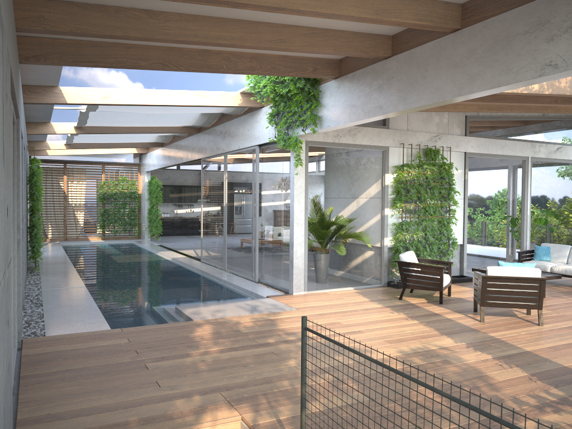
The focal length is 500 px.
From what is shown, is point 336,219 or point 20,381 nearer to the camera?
point 20,381

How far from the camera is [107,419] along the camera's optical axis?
363 cm

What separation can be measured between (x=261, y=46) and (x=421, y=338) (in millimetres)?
3804

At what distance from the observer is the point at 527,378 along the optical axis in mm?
4551

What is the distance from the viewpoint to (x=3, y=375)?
7.45ft

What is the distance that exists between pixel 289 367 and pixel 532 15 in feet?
12.9

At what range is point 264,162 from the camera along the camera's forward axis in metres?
9.74

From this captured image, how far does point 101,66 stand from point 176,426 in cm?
418

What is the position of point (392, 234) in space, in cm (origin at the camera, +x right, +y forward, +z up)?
(204, 947, -38)

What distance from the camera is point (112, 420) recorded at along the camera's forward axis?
360 cm

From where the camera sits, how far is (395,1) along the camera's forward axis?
4.76 metres

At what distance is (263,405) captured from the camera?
12.8ft

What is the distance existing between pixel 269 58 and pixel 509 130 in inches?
262

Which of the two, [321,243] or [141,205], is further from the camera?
[141,205]

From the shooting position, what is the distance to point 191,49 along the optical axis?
244 inches

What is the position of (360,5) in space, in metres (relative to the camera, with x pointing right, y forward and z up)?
(0.68, 4.57, 1.93)

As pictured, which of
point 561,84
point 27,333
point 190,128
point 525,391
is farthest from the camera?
point 190,128

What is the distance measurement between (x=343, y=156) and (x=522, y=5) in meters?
4.64

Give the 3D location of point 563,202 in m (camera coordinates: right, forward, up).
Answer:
(6.61, 11.80, 0.29)

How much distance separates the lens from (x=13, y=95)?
4.16 meters

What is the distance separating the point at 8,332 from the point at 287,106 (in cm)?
625

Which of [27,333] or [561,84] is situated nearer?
[27,333]

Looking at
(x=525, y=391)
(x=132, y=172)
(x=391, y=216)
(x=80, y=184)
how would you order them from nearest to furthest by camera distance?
(x=525, y=391)
(x=391, y=216)
(x=80, y=184)
(x=132, y=172)
